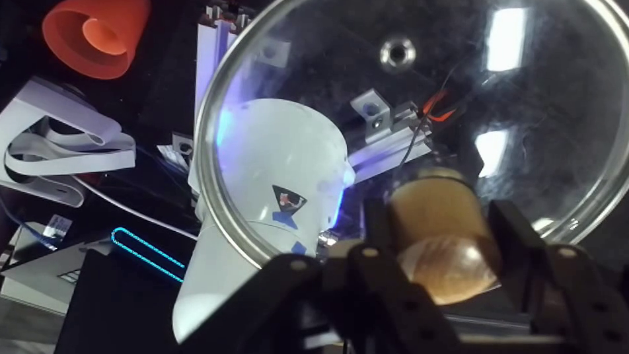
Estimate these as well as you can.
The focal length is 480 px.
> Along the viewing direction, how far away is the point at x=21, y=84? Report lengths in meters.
0.551 meters.
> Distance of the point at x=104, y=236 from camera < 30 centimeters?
Nope.
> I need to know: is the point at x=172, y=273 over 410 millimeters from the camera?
Yep.
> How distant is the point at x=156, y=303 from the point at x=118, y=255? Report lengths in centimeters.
8.2 centimeters.
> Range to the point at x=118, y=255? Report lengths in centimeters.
66.9 centimeters.
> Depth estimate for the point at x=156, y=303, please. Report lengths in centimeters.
67.1 centimeters.
